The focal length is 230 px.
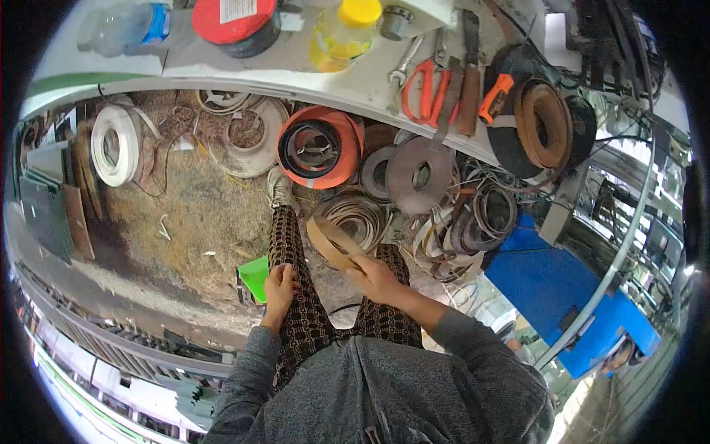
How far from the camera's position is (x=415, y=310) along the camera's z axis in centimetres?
35.9

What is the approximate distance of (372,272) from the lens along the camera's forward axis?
39.4 centimetres

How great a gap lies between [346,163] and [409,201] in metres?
0.305

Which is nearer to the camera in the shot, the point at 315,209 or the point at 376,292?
the point at 376,292

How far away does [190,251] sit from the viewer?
2.828ft

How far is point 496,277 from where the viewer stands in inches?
39.07

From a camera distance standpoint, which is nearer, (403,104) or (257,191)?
(403,104)

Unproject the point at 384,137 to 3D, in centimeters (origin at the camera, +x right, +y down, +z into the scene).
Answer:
(11.0, -29.5, 79.1)

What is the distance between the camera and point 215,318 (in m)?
1.102

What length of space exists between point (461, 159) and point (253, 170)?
0.892 meters

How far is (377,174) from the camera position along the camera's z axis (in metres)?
0.830

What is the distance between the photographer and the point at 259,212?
89.3cm

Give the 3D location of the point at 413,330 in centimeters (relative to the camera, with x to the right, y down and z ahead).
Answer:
(14.1, 26.4, 48.2)

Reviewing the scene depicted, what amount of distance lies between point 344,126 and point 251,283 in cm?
77.5

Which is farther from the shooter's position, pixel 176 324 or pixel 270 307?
pixel 176 324

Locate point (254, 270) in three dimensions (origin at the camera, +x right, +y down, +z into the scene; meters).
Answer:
(-0.450, 0.234, 0.948)

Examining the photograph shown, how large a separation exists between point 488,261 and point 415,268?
41.6 centimetres

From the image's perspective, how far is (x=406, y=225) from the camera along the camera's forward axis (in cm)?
110.3

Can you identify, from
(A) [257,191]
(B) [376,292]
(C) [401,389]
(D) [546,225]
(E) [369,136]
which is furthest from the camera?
(A) [257,191]

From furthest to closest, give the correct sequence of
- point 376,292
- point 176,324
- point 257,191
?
point 176,324, point 257,191, point 376,292

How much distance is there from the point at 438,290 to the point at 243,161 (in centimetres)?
130.3

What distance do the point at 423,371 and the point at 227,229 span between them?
0.929m

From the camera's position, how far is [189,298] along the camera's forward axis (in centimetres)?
98.1
